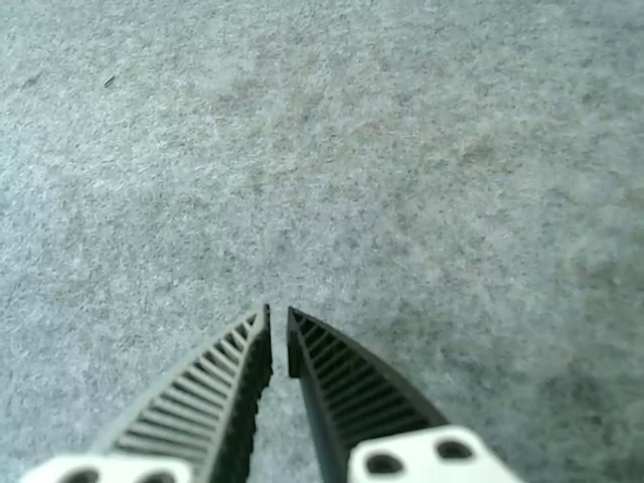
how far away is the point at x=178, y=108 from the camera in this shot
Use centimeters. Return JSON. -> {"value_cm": 20}
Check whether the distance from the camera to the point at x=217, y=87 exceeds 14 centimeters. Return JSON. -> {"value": true}
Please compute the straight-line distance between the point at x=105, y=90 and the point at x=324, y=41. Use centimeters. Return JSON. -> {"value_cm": 10}
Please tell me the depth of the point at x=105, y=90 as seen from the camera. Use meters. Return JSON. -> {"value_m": 0.21}
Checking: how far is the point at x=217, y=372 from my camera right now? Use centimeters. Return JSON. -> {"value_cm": 10}
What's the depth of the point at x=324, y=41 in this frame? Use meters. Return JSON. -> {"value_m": 0.20}
